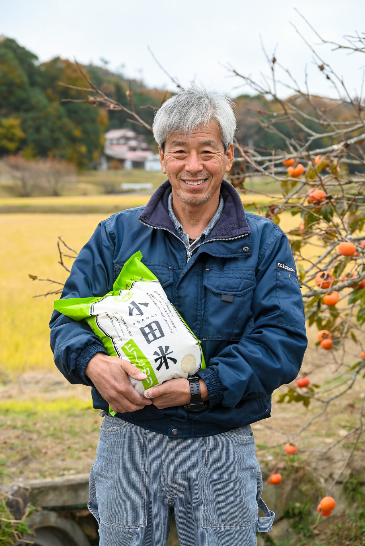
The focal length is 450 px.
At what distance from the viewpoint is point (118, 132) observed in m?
31.9

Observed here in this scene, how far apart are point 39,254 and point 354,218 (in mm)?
7436

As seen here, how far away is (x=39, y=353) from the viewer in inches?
205

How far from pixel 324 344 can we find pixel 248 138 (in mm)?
7505

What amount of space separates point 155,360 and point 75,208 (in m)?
16.6

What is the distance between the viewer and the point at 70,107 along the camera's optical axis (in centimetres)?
2948

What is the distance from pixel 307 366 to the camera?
5.17 m

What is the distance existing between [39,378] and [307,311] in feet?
11.0

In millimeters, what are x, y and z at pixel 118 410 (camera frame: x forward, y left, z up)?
(1438, 204, -437)

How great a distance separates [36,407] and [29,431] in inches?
19.3

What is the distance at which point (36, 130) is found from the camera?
27.7m

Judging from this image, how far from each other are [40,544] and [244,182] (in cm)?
261

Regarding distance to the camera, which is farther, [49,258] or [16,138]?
[16,138]

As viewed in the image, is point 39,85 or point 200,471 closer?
point 200,471

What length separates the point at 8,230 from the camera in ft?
37.5

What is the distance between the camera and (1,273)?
25.3ft

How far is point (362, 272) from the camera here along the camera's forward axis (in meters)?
2.14

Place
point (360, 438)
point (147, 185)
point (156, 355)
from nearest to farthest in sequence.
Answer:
point (156, 355) < point (360, 438) < point (147, 185)

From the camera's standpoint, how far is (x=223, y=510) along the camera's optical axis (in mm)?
1527

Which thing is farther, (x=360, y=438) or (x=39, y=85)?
(x=39, y=85)

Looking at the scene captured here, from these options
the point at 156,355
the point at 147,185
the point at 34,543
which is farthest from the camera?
the point at 147,185

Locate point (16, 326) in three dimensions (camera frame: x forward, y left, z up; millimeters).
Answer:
(5867, 2149, -699)

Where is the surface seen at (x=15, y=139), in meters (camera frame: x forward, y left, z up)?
(26.73, 9.88, 7.89)
